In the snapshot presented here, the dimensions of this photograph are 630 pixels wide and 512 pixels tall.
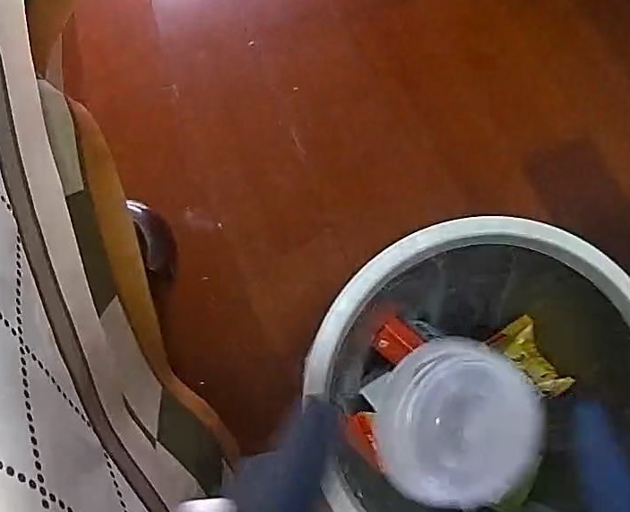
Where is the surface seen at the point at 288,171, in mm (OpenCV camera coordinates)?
(-34, -99, 651)

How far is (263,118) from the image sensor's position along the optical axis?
26.48 inches

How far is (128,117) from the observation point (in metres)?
0.686

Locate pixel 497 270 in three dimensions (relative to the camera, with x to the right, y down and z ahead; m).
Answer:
(0.132, 0.011, 0.383)

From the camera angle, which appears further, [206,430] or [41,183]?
[206,430]

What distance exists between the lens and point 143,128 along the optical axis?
2.230ft

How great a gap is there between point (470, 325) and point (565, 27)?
51.0cm

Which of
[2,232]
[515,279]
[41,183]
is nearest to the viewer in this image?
[2,232]

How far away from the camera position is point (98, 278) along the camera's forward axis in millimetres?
330

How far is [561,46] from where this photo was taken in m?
0.690

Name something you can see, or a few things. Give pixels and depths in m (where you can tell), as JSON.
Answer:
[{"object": "wooden floor", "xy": [450, 30], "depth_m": 0.701}, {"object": "clear plastic cup", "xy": [463, 425]}, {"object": "yellow wrapper", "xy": [530, 358]}, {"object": "orange packet", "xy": [393, 340]}]

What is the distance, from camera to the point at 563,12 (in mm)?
709

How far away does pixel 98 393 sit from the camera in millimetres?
251

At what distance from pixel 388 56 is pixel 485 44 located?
13.8 cm

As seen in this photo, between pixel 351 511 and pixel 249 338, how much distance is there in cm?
32.1

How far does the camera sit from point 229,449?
433 millimetres

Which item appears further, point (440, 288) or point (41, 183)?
point (440, 288)

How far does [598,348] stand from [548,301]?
53 millimetres
